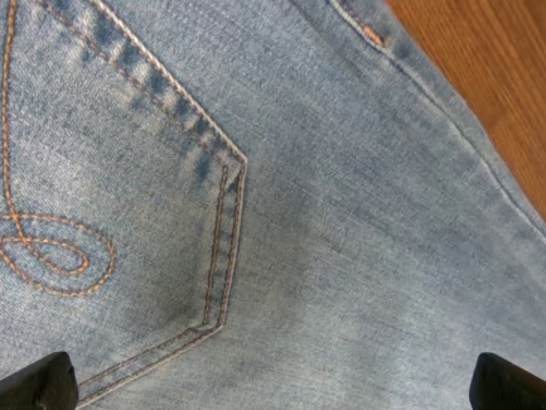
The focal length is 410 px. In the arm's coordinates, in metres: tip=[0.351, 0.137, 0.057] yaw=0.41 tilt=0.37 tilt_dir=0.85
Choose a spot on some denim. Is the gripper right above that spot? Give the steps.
Denim: at (198, 199)
Where the gripper would land: (214, 262)
Error right in the picture ≈ -0.005 m
Error up in the picture ≈ 0.025 m
Picture right, in the arm's axes = (cos(yaw), sin(yaw)) = (cos(0.41), sin(0.41)) = (0.917, 0.399)
Picture up, in the arm's axes = (-sin(yaw), cos(yaw)) = (-0.399, 0.917)
Move = error right × picture right + error up × picture up = -0.005 × (0.917, 0.399) + 0.025 × (-0.399, 0.917) = (-0.015, 0.021) m
Target = tip + move = (0.351, 0.137) + (-0.015, 0.021) = (0.336, 0.158) m
Length of the move = √((-0.015)² + 0.021²) = 0.026 m
Lined up (within 0.02 m)? 0.026 ≥ 0.02, so no
